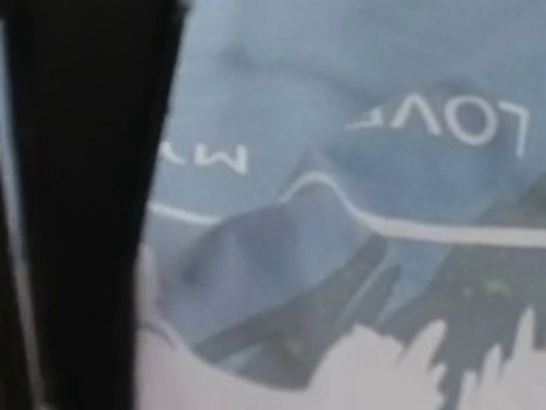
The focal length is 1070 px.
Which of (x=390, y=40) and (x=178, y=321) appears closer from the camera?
(x=178, y=321)

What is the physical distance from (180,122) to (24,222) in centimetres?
17.8

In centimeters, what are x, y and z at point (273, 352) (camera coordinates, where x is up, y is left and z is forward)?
(-2.8, 0.0, 20.0)

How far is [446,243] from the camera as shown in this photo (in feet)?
0.724

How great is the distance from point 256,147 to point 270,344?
59 millimetres

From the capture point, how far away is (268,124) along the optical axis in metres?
0.252

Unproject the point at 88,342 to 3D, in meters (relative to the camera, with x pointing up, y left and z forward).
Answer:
(-0.010, 0.014, 0.079)

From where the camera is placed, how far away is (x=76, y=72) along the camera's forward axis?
77mm

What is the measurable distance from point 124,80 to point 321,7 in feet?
0.700

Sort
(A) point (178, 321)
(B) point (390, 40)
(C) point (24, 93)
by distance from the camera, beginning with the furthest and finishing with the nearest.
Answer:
(B) point (390, 40) → (A) point (178, 321) → (C) point (24, 93)

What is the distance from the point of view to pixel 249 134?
24.9 cm

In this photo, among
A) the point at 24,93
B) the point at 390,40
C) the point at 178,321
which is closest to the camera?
the point at 24,93

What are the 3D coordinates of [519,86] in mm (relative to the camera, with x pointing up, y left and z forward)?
(28, -60, 256)

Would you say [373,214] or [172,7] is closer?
[172,7]

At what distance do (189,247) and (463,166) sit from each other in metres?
0.064

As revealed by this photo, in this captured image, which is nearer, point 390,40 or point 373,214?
point 373,214

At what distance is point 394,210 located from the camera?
229 mm

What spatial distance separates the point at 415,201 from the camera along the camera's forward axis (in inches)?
9.07

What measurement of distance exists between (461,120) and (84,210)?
7.16 inches

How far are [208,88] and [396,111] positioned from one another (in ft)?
0.153

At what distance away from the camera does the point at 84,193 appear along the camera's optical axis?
0.078 m

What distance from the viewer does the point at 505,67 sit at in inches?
10.29

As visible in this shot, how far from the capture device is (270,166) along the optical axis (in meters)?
0.241
